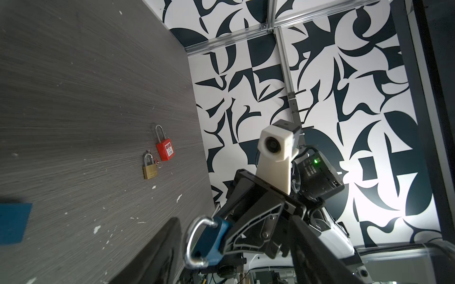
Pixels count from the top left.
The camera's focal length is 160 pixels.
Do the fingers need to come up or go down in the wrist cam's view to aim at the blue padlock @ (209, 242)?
Head down to aim at the blue padlock @ (209, 242).
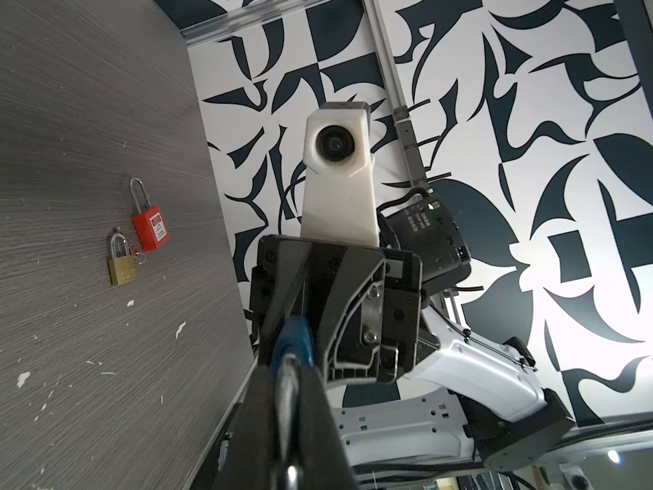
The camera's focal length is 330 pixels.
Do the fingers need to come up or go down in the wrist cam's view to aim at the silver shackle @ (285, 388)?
Head up to aim at the silver shackle @ (285, 388).
